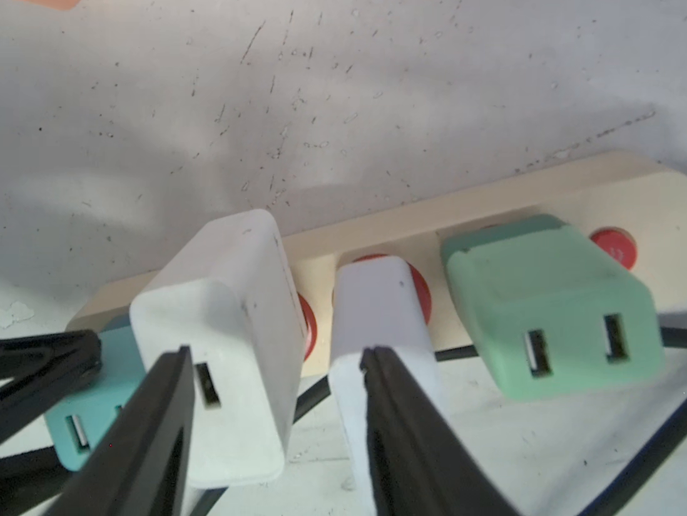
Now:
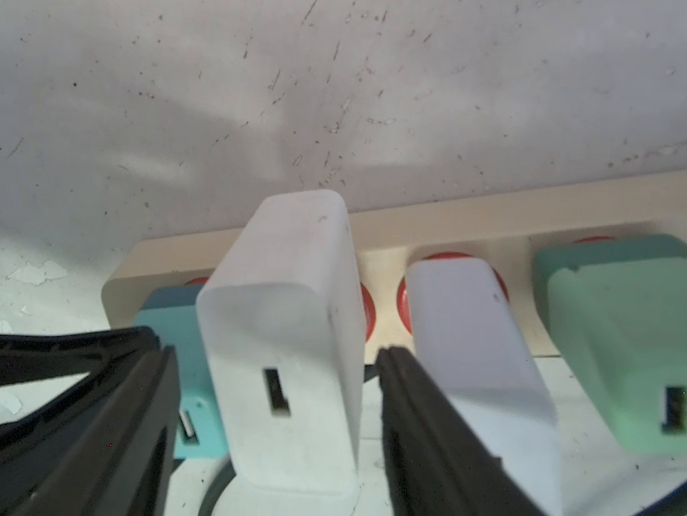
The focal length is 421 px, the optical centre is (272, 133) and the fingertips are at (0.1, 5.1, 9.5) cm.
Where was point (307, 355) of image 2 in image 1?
[228, 345]
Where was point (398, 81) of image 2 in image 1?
[328, 107]
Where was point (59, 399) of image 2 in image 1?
out of view
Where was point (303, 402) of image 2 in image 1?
[230, 391]
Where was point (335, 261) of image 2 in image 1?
[256, 264]
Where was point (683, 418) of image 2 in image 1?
[547, 361]
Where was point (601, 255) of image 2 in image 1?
[488, 237]
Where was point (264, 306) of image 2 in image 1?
[188, 304]
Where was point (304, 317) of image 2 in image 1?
[221, 310]
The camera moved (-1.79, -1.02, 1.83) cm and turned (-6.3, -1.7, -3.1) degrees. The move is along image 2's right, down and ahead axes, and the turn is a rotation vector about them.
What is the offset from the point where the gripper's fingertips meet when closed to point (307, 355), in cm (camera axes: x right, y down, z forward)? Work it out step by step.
Match in image 1: (228, 345)
Lens distortion: small
Corrected for the turn = (228, 345) rotated by (6.3, 1.7, 3.1) degrees = (233, 287)
Shift in x = 233 - 307 = -74 px
Pixels from centre = 233 - 272 = -39 px
Depth = (focal length · move right - pixels from centre · move ahead) / shift = (421 · (-1.79) - (-39) · 1.83) / (-74) = (-753.59 - (-71.37)) / (-74) = -682.22 / (-74) = 9.2 cm
Right of the camera ≈ 0.8 cm
Down from the camera ≈ 4.5 cm
Offset = (right, down, depth) - fingertips = (0.8, 4.5, 9.2) - (0.1, 5.1, 9.5) = (0.7, -0.6, -0.3) cm
Is that point where the fingertips would close? yes
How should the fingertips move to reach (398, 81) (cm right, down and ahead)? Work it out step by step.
Match in image 1: (328, 107)
Lens distortion: small
Corrected for the turn = (328, 107) rotated by (6.3, 1.7, 3.1) degrees = (344, 63)
Shift in x = 344 - 398 = -54 px
Pixels from centre = 344 - 272 = 72 px
Depth = (focal length · move right - pixels from centre · move ahead) / shift = (421 · (-1.79) - 72 · 1.83) / (-54) = (-753.59 - 131.76) / (-54) = -885.35 / (-54) = 16.4 cm
Right of the camera = (x - centre x) · depth / focal length = (398 - 272) · 16.4 / 421 = 4.9 cm
Down from the camera = (y - centre y) · depth / focal length = (81 - 133) · 16.4 / 421 = -2.0 cm
Offset = (right, down, depth) - fingertips = (4.9, -2.0, 16.4) - (0.1, 5.1, 9.5) = (4.8, -7.1, 6.9) cm
Is that point where the fingertips would close? no
